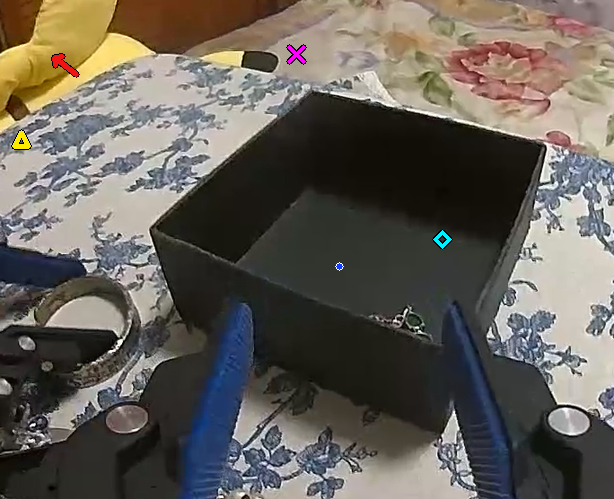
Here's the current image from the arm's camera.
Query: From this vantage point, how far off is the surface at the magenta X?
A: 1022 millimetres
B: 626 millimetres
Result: A
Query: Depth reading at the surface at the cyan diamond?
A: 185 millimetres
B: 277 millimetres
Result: B
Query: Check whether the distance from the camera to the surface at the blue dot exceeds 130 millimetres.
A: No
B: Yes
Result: B
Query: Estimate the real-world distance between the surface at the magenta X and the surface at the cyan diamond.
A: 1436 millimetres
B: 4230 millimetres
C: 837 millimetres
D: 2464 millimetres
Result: C
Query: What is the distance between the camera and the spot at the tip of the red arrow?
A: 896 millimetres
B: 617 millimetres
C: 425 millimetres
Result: B
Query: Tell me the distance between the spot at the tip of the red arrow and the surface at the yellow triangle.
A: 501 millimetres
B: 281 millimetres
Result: B
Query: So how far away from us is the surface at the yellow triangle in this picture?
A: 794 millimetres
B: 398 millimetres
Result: B
